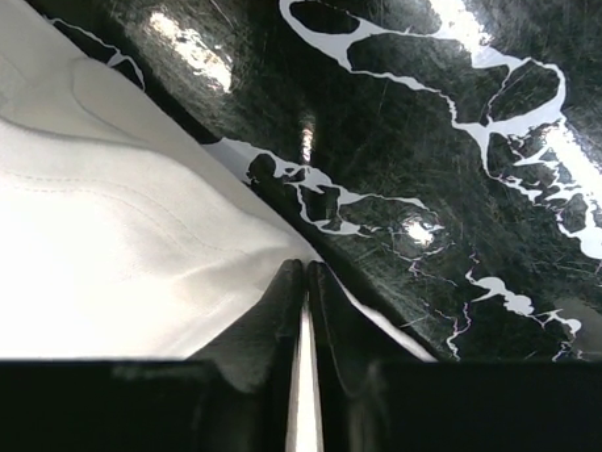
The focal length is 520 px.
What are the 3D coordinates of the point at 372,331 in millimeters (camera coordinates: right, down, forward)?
(13, 19, 94)

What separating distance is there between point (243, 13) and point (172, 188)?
46 mm

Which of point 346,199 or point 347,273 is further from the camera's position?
point 347,273

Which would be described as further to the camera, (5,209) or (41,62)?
(5,209)

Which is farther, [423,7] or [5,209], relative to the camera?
[5,209]

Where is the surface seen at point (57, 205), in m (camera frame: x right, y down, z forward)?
(-0.062, -0.005, 0.131)

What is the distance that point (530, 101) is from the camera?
120mm

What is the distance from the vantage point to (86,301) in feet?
0.527

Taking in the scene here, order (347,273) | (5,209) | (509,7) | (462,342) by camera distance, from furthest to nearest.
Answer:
(462,342)
(347,273)
(5,209)
(509,7)

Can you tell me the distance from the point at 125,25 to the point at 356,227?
81 millimetres

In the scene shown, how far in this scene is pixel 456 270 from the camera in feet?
0.537

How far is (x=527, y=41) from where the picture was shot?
109 millimetres

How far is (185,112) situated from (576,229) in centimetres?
11.5

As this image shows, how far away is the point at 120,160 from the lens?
0.401 ft

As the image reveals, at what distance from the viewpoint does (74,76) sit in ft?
0.367

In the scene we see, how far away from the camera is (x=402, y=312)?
18.0cm

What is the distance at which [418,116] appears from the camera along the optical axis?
12.3 cm

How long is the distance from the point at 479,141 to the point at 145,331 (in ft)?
0.395

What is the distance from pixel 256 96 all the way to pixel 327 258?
0.196ft

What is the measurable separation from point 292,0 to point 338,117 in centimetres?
3.0

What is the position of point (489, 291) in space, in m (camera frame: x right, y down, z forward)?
(0.063, 0.022, 0.171)

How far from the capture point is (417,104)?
0.121m

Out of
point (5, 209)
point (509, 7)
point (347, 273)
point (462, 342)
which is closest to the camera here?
point (509, 7)
